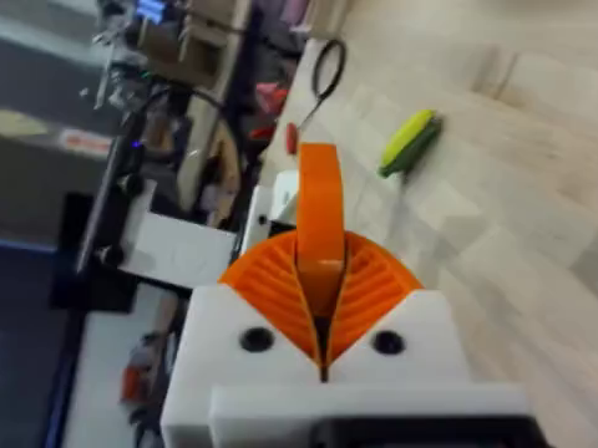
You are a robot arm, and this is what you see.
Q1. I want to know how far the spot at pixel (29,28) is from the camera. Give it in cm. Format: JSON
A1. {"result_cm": 361.9}

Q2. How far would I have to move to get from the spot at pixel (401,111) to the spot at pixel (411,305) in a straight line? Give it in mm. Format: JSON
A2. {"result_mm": 451}

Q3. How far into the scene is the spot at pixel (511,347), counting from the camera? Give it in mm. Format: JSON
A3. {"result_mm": 352}

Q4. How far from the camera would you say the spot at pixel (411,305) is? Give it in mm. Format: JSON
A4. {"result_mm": 152}

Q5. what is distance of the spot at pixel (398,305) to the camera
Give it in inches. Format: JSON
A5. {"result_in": 6.1}

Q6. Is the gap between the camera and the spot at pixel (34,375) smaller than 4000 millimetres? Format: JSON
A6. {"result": true}

